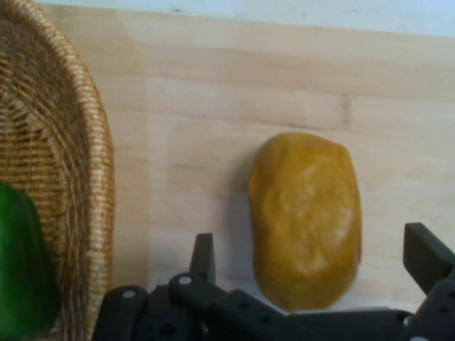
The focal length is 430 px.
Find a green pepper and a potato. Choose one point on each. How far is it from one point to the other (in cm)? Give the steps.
Green pepper: at (22, 278), depth ≈ 19.6 cm
Potato: at (306, 212), depth ≈ 21.2 cm
Difference across the image ≈ 13.4 cm
Depth difference = 21.2 - 19.6 = 1.6 cm
Straight-line distance = √(difference across the image² + depth difference²) = √(13.4² + 1.6²) = 13.5 cm
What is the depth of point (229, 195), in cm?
26.0
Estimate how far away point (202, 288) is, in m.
0.124
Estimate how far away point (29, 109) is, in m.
0.263
